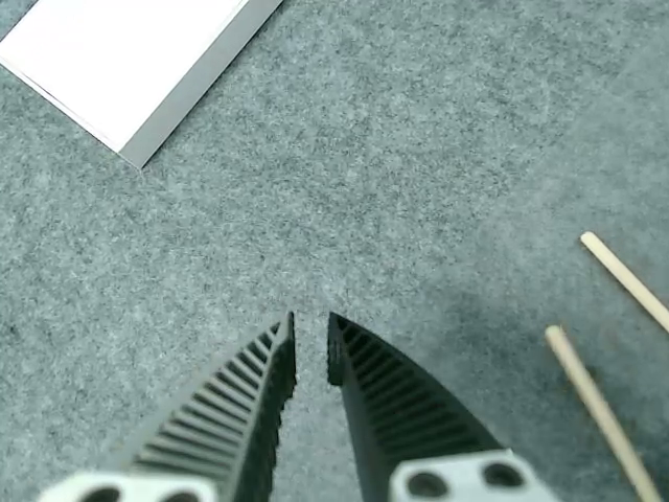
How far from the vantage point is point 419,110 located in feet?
0.772

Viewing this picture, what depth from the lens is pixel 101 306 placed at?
23.5cm

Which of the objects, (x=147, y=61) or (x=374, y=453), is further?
(x=147, y=61)

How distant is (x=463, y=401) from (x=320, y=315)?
73mm

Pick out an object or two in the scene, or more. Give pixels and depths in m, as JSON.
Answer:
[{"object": "white flat sheet", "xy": [125, 62], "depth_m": 0.240}]

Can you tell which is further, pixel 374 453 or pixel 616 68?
pixel 616 68

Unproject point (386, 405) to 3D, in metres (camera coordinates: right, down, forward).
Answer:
(0.011, 0.031, 0.096)

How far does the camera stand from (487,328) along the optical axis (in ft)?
0.687

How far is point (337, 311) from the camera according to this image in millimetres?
219

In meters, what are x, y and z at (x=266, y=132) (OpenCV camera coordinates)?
(-0.035, -0.062, 0.244)

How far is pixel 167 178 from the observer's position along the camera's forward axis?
24.5cm

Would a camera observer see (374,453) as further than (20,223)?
No

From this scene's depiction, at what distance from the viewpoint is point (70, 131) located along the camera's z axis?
26.0 centimetres

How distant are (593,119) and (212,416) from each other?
8.62 inches

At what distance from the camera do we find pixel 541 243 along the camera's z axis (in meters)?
0.214

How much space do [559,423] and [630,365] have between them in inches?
1.52

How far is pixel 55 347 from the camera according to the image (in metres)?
0.234

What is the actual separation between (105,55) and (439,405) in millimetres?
241
